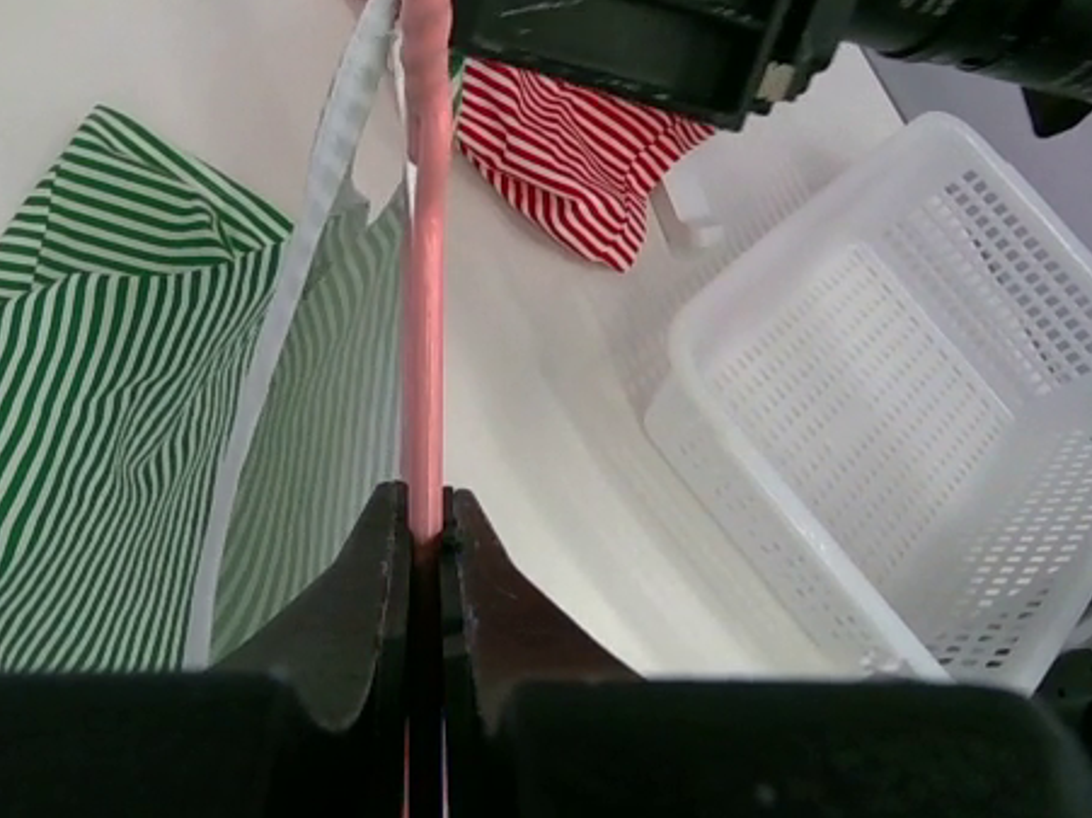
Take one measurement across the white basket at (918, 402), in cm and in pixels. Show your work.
Actual span: about 26.8 cm
Edge pixels: (776, 230), (1084, 606)
Span in pixels = sqrt((1084 - 776)^2 + (606 - 230)^2) = 486 px
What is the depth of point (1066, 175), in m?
0.769
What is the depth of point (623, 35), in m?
0.228
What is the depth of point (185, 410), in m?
0.472
